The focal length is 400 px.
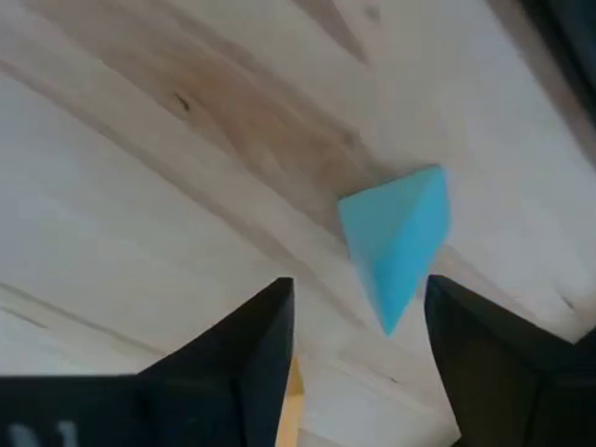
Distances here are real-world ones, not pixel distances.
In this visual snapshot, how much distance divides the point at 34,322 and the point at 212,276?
64mm

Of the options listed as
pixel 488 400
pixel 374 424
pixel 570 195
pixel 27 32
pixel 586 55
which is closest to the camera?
pixel 488 400

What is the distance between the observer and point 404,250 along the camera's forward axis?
0.457 ft

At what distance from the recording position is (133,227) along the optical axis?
0.137 metres

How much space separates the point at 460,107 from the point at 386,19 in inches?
1.62

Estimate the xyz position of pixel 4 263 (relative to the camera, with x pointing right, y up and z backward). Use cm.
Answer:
(-9.5, -1.3, -13.4)

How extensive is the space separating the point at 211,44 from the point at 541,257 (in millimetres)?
170

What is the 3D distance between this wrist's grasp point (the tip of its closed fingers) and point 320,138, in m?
0.056

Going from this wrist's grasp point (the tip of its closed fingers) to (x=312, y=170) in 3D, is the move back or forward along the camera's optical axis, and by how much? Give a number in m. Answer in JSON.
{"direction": "forward", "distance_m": 0.032}

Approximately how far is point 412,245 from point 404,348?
0.250 feet

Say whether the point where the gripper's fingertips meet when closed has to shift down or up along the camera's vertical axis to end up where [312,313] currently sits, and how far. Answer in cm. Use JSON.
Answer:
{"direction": "down", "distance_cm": 1.9}

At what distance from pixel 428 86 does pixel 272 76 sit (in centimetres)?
5.3

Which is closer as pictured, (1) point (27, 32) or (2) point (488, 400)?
(2) point (488, 400)

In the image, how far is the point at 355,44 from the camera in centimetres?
12.3

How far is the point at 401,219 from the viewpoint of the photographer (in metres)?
0.141

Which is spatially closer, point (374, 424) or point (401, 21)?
point (401, 21)

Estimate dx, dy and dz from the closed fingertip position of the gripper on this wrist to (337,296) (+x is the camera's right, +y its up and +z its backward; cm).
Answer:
(0.0, -1.1, -6.1)

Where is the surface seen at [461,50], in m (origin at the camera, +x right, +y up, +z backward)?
(0.054, 0.057, -0.130)

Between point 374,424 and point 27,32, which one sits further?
point 374,424

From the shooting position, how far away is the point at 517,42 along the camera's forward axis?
0.435ft

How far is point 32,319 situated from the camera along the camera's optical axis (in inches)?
5.74

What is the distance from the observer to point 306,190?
14.3 centimetres

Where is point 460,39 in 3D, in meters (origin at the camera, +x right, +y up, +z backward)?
(0.053, 0.060, -0.128)

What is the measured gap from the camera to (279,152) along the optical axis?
0.135m

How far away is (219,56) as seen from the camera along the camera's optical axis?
0.386 feet

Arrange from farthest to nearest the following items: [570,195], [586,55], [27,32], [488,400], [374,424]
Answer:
[374,424], [570,195], [586,55], [27,32], [488,400]

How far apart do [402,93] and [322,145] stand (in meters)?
0.032
